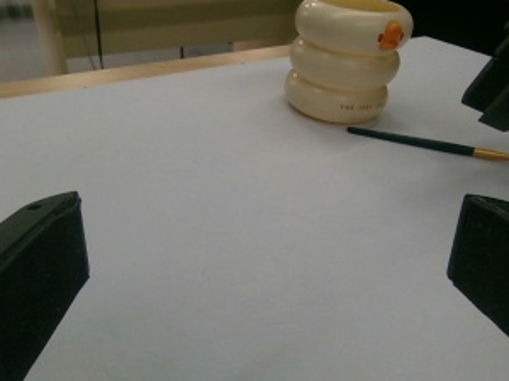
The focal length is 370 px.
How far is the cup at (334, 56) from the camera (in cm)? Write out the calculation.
True span ≈ 9.8 cm
Endpoints: (290, 49), (397, 67)
Apparent span = √((397 - 290)² + (67 - 49)²) = 109 px
Depth = focal length × true span / apparent span = 370 × 9.8 / 109 = 33.3 cm
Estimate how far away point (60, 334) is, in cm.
16.9
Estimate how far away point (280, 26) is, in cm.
186.5
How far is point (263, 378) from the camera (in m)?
0.160
